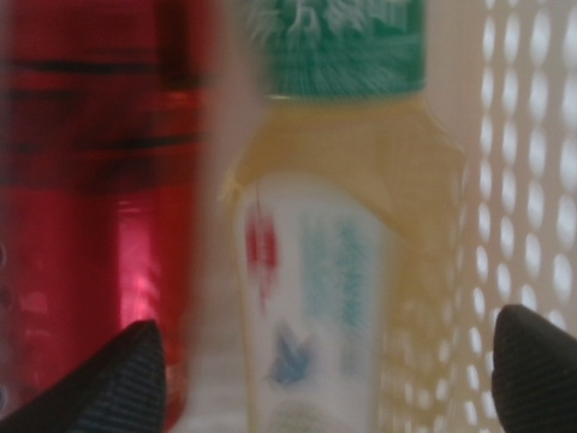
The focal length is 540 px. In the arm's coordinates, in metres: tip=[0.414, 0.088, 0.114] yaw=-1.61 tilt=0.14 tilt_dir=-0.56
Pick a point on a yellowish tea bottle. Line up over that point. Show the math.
Yellowish tea bottle: pixel (339, 217)
Where the gripper would land: (312, 258)
Offset right in the picture ≈ 0.010 m
Offset up in the picture ≈ 0.013 m
Picture right, in the arm's axes = (cos(yaw), sin(yaw)) = (cos(-1.61), sin(-1.61)) = (-0.039, -0.999)
Picture up, in the arm's axes = (-sin(yaw), cos(yaw)) = (0.999, -0.039)
Move = offset right × picture right + offset up × picture up = 0.010 × (-0.039, -0.999) + 0.013 × (0.999, -0.039) = (0.013, -0.010) m
Target = tip + move = (0.414, 0.088) + (0.013, -0.010) = (0.427, 0.078) m
Length of the move = √(0.013² + (-0.010)²) = 0.016 m
Already lined up (within 0.02 m)? 0.016 < 0.02, so yes
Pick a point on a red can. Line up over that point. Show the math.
Red can: pixel (99, 181)
Where the gripper would land: (312, 258)
Offset right in the picture ≈ -0.070 m
Offset up in the picture ≈ 0.028 m
Picture right, in the arm's axes = (cos(yaw), sin(yaw)) = (cos(-1.61), sin(-1.61)) = (-0.039, -0.999)
Picture up, in the arm's axes = (-sin(yaw), cos(yaw)) = (0.999, -0.039)
Move = offset right × picture right + offset up × picture up = -0.070 × (-0.039, -0.999) + 0.028 × (0.999, -0.039) = (0.031, 0.069) m
Target = tip + move = (0.414, 0.088) + (0.031, 0.069) = (0.445, 0.157) m
Length of the move = √(0.031² + 0.069²) = 0.076 m
Already lined up (within 0.02 m)? 0.076 ≥ 0.02, so no
